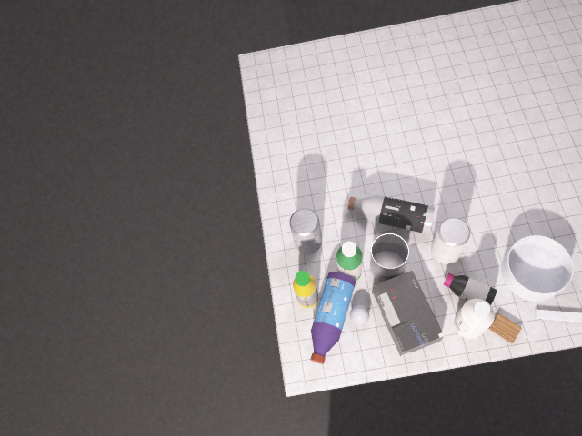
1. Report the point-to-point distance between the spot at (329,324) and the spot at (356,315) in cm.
about 6.7 cm
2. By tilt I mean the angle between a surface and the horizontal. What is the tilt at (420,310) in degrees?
about 0°
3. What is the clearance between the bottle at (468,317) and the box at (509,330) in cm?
about 0.8 cm
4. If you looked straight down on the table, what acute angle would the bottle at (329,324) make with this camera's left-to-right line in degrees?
about 72°
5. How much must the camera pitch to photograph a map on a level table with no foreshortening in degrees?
about 25°
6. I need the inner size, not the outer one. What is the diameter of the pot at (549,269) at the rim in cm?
about 12.9 cm
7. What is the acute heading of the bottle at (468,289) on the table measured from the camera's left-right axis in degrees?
about 29°
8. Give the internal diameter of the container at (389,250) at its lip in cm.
about 7.7 cm
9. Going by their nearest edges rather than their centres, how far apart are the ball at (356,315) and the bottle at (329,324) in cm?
about 0.6 cm
